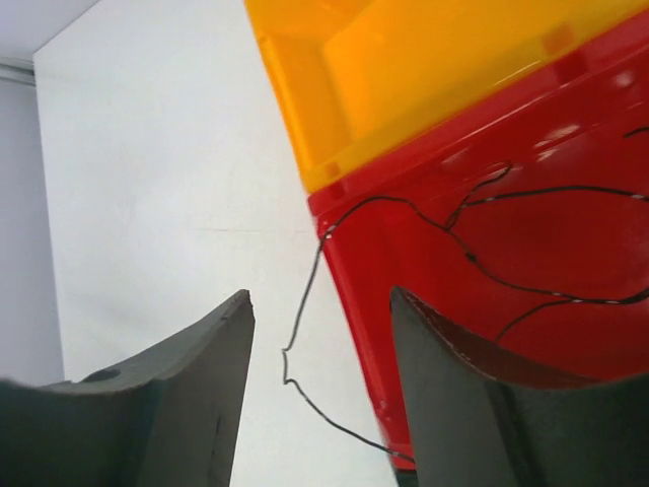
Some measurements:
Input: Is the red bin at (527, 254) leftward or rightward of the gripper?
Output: right
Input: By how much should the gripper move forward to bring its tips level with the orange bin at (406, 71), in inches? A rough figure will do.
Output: 5
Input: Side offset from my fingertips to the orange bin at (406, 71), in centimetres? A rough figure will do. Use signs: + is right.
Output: 5
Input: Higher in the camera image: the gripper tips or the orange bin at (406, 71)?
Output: the orange bin at (406, 71)
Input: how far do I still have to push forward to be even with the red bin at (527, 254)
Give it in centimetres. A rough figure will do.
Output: 4
